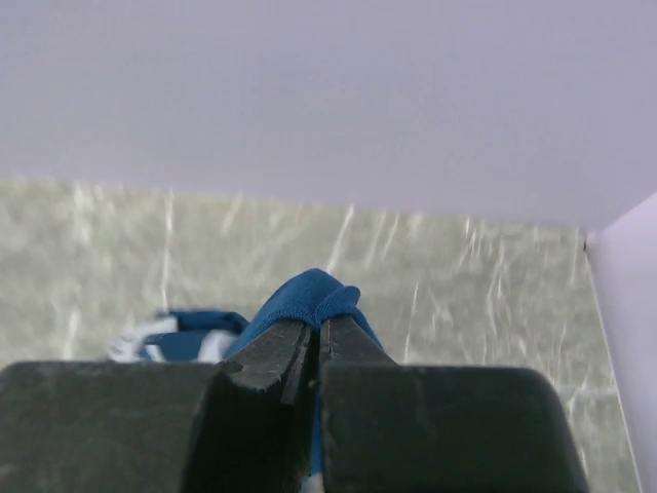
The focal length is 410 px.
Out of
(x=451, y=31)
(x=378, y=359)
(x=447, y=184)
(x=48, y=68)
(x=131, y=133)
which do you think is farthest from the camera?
(x=447, y=184)

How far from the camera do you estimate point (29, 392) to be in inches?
1.28

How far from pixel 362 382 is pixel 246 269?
0.480 m

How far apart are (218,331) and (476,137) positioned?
1.093 ft

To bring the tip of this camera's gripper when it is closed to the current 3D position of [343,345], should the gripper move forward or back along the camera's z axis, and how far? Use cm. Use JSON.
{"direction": "back", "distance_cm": 6.0}

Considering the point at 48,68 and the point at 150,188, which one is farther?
the point at 150,188

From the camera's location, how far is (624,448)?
451 millimetres

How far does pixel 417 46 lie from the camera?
33.1 centimetres

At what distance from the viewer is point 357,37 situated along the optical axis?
0.326m

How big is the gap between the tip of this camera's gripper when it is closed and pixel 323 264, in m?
0.362

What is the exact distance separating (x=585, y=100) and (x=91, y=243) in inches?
22.13

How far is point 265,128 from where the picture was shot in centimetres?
43.0

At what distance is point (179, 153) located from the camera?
0.475 metres

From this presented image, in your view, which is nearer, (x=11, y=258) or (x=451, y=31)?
(x=451, y=31)

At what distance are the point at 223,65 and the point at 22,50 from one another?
0.592 ft

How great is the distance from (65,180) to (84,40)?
250mm

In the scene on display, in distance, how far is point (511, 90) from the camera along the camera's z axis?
365 millimetres

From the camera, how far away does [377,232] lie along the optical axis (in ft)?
1.764

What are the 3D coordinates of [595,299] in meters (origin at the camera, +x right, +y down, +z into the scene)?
(0.341, 0.072, 0.527)

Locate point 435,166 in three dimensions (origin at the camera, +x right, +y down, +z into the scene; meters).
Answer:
(0.116, -0.091, 0.473)

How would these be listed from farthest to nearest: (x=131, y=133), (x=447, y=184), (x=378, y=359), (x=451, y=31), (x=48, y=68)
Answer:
(x=447, y=184) > (x=131, y=133) > (x=48, y=68) > (x=451, y=31) > (x=378, y=359)

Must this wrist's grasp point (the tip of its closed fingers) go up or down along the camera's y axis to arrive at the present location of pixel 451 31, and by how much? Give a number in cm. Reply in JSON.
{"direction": "up", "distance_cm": 18.7}

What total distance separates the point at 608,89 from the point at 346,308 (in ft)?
1.226

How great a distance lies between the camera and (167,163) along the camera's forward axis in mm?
495

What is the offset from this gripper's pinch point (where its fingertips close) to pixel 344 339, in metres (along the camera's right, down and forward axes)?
(0.007, 0.003, -0.056)

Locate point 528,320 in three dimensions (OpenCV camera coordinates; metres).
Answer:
(0.241, 0.096, 0.505)
